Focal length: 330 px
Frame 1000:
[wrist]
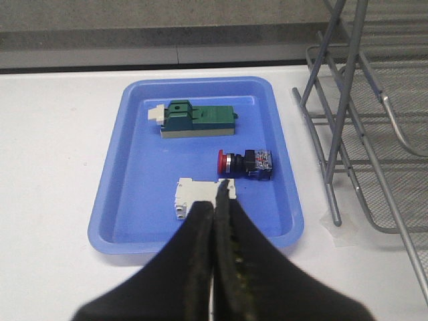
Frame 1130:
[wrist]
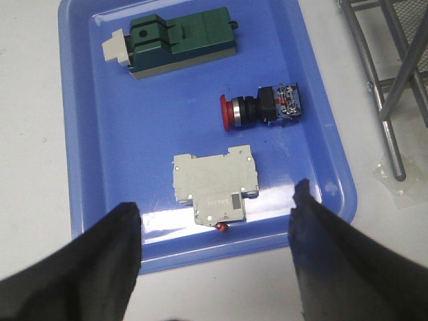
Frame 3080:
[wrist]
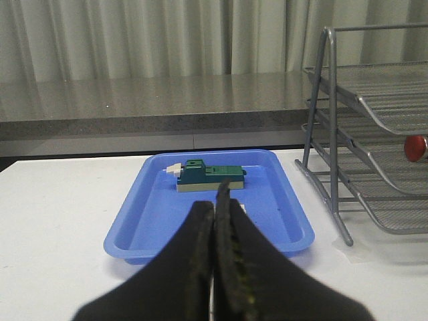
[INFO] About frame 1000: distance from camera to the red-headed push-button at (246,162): 454 mm
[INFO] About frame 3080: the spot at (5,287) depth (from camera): 384 mm
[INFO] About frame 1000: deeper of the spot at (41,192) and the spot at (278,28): the spot at (278,28)
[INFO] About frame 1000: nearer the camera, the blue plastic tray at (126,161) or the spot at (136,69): the blue plastic tray at (126,161)
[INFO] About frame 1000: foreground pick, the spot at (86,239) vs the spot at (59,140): the spot at (86,239)
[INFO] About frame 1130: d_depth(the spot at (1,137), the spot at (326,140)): 76 mm
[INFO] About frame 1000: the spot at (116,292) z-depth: 61 mm
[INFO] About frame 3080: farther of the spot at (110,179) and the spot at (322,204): the spot at (110,179)
